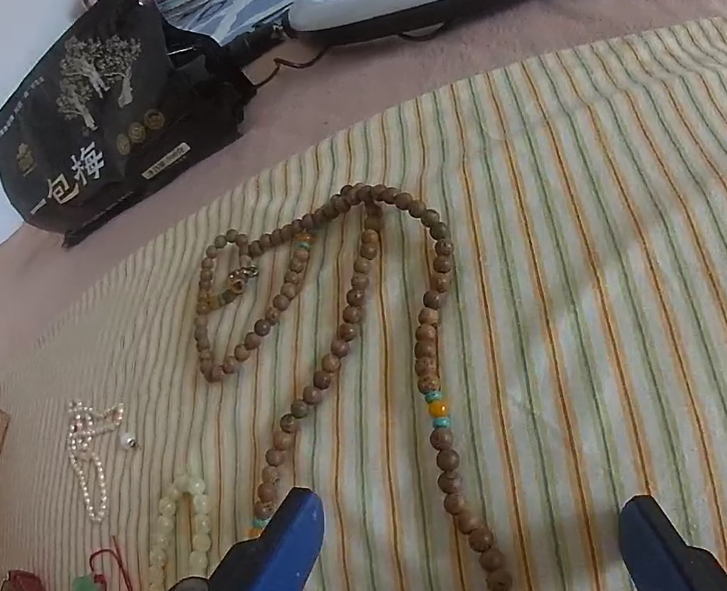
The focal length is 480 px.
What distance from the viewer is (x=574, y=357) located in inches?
5.13

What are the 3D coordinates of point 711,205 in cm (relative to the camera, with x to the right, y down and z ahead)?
(11.4, -3.6, 13.0)

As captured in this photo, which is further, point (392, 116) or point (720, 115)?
point (392, 116)

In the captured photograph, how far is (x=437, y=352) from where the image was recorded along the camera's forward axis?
0.154 metres

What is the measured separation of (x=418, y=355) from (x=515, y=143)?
0.097m

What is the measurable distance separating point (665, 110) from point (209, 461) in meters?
0.234

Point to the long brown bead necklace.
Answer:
[428,323]

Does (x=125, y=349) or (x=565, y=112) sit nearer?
(x=565, y=112)

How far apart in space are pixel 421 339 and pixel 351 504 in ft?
0.191

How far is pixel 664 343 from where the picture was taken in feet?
0.391

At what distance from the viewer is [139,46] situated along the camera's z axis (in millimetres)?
270

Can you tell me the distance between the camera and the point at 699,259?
0.409 ft

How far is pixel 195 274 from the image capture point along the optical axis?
246mm

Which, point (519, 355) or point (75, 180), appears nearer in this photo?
point (519, 355)

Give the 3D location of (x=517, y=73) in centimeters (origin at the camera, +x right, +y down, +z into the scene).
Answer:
(7.0, -11.3, 21.2)

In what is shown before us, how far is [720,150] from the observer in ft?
0.455

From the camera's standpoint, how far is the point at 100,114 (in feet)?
1.007

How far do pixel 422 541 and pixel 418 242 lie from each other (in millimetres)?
107
